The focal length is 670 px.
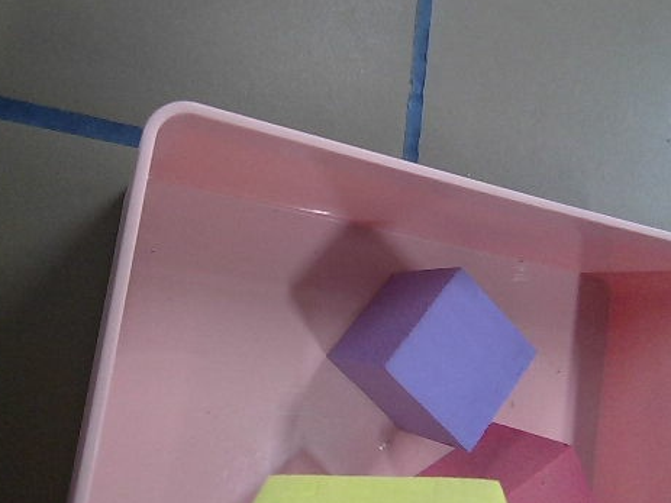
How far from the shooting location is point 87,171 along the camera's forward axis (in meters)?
0.30

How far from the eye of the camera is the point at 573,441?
0.41m

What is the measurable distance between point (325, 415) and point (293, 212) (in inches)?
4.14

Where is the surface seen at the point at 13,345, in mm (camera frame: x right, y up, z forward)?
(-136, -40, 284)

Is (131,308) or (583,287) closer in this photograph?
(131,308)

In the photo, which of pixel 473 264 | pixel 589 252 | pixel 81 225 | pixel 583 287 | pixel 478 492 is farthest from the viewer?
pixel 583 287

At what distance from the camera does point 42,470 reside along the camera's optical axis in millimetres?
286

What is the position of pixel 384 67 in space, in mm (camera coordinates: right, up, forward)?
(27, 102, 373)

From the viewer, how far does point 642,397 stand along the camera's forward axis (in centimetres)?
40.1

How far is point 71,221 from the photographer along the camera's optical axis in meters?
0.30

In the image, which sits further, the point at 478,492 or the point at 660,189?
the point at 660,189

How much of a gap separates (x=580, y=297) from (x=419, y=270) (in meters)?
0.12

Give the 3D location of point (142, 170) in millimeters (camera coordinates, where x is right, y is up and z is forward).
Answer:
(-62, 26, 215)

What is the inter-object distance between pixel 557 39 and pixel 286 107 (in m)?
0.19

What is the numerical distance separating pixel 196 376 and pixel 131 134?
0.384 feet

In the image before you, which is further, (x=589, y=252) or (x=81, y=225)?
(x=589, y=252)

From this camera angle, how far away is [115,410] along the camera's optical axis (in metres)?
0.30

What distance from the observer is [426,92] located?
0.38 m

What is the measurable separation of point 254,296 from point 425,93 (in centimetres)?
15.4

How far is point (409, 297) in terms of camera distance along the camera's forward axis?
0.33 meters

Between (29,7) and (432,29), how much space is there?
21.3 centimetres

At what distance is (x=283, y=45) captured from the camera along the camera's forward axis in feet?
1.14

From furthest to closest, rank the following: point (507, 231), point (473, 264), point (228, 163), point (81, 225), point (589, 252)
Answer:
point (473, 264)
point (589, 252)
point (507, 231)
point (81, 225)
point (228, 163)
